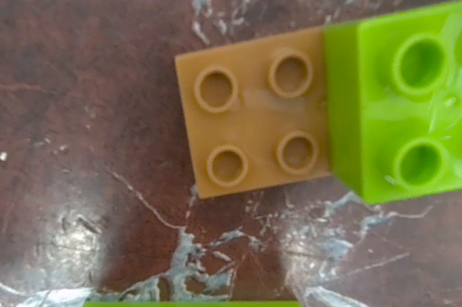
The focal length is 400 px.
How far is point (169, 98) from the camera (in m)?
0.100
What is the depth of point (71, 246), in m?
0.113
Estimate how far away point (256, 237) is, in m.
0.112
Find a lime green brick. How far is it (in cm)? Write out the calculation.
Location: (434, 72)
Edges: (428, 7), (460, 189)
Span in pixels = √((460 − 428)² + (189 − 7)²) = 185 px
True span ≈ 3.2 cm
Distance from the camera = focal length × true span ÷ span in pixels = 400 × 3.2 ÷ 185 = 6.9 cm
